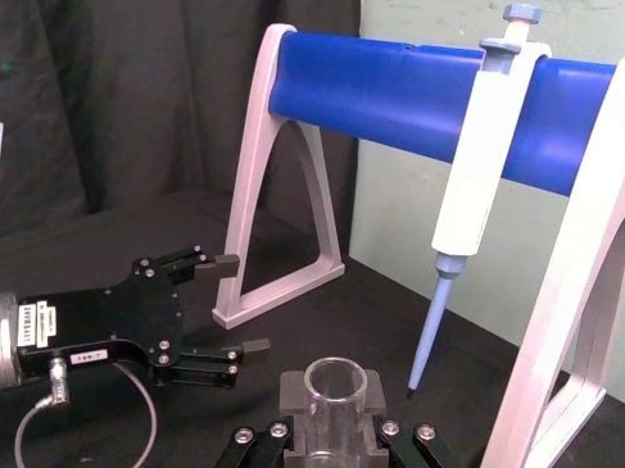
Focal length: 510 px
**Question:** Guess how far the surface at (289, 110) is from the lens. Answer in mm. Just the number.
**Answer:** 422

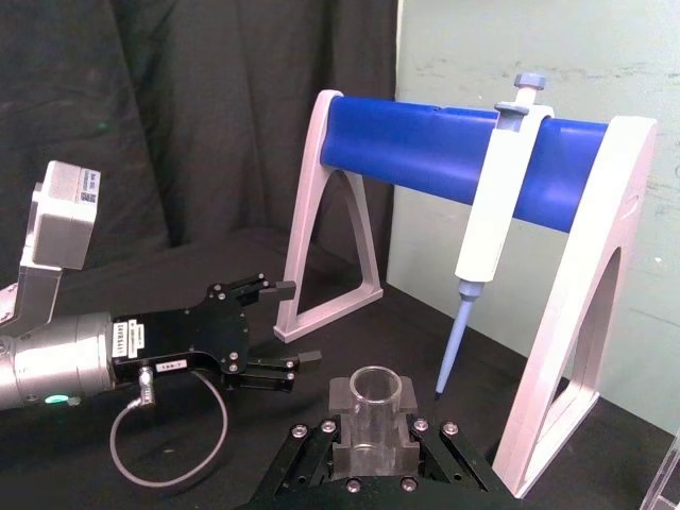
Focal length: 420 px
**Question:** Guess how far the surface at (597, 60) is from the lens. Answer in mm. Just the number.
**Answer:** 585

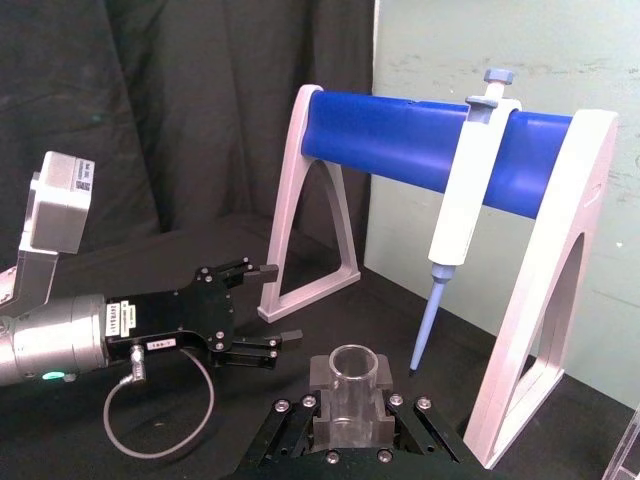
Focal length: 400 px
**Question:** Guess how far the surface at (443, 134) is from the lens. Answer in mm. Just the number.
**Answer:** 316

